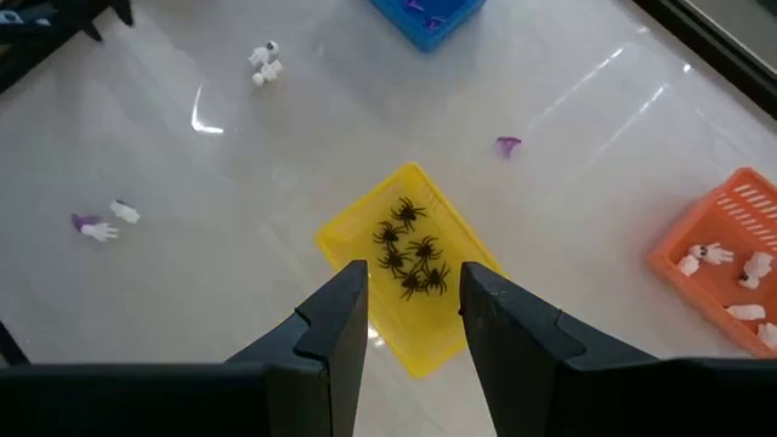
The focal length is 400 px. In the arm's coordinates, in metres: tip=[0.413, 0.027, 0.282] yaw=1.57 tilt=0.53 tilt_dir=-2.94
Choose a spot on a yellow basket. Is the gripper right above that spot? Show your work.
Yellow basket: at (407, 291)
Going straight down, the gripper lands at: (431, 281)
Gap right in the image ≈ -0.023 m
Gap up in the image ≈ -0.010 m
Image right, in the arm's axes = (cos(yaw), sin(yaw)) = (cos(1.57), sin(1.57)) = (0.001, 1.000)
Image up, in the arm's axes = (-sin(yaw), cos(yaw)) = (-1.000, 0.001)
Move = gap right * image right + gap up * image up = -0.023 * (0.001, 1.000) + (-0.010) * (-1.000, 0.001) = (0.010, -0.023) m
Goal = tip + move = (0.413, 0.027) + (0.010, -0.023) = (0.423, 0.004) m
Length of the move = sqrt(0.010^2 + (-0.023)^2) = 0.025 m
Lined up (within 0.02 m)? 0.025 >= 0.02, so no
